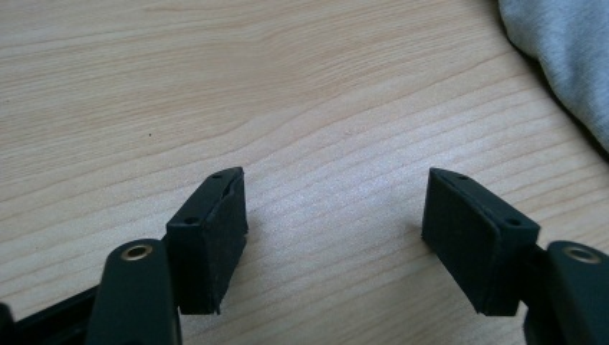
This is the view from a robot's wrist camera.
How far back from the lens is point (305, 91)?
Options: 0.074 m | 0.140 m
0.140 m
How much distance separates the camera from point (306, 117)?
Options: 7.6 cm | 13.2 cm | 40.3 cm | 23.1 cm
13.2 cm
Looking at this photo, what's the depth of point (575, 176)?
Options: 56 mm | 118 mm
118 mm
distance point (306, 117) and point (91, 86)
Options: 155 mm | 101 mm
101 mm
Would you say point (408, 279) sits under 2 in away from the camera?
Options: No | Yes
No
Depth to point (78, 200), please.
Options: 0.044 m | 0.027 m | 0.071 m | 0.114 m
0.114 m
